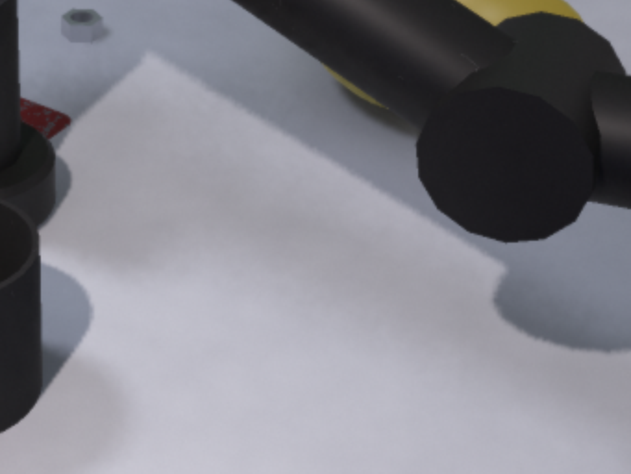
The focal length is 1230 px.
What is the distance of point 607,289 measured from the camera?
0.676 meters

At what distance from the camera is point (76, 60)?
820mm

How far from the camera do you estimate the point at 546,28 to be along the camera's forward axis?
1.672 feet

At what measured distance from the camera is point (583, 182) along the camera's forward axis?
0.475 metres

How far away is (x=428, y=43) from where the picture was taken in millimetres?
488

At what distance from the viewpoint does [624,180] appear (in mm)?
484

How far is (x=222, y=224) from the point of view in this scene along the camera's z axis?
0.685 meters

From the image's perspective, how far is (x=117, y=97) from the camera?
2.578ft

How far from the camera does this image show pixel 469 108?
18.69 inches
